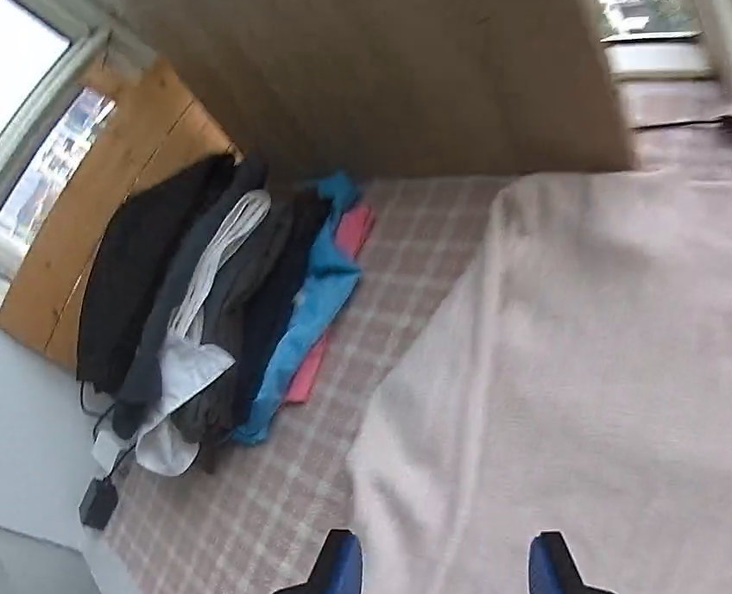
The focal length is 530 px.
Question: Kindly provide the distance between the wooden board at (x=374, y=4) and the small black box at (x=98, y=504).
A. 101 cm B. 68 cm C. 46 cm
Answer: B.

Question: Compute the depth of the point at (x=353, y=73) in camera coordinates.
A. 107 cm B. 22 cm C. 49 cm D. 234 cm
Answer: C.

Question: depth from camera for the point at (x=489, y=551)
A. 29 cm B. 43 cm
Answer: A.

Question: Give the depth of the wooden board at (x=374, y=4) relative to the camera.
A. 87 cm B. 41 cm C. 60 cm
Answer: B.

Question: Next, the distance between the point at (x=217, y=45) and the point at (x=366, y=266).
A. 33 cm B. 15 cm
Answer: A.

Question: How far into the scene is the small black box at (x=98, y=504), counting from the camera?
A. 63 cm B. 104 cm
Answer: A.

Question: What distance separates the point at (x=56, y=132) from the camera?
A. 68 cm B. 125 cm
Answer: A.

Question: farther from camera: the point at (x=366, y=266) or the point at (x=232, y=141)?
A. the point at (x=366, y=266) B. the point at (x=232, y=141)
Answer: B.

